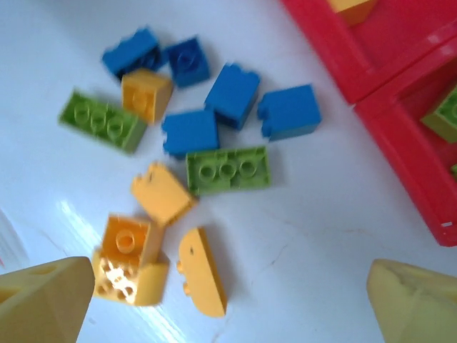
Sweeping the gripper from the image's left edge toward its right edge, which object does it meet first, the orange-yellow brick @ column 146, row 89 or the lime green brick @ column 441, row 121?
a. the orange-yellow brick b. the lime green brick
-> a
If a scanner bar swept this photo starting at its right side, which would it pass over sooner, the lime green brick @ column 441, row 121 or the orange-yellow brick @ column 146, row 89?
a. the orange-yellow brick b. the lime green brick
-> b
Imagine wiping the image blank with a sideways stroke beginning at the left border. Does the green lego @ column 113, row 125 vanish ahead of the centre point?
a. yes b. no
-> a
